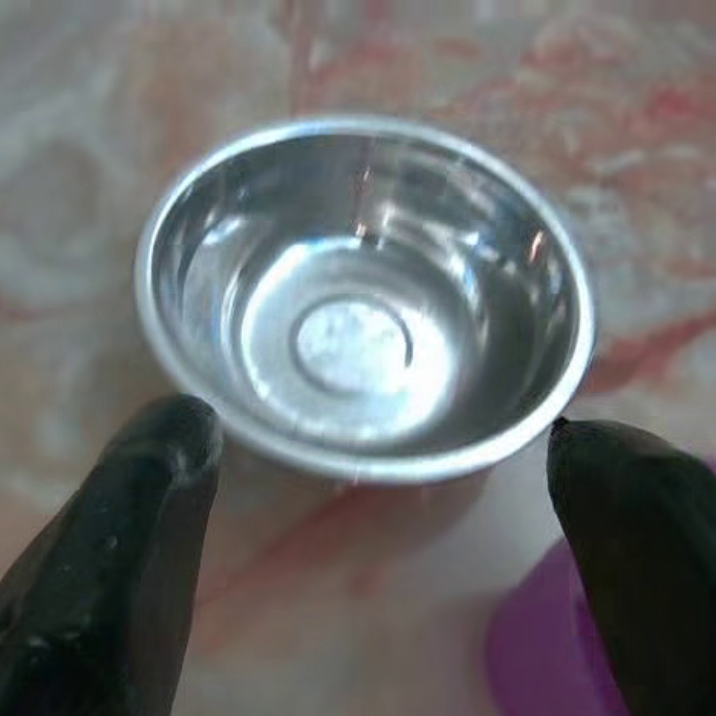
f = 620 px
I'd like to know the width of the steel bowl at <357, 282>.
Approx. 5.8 inches.
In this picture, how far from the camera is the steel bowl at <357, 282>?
Approx. 10.0 inches.
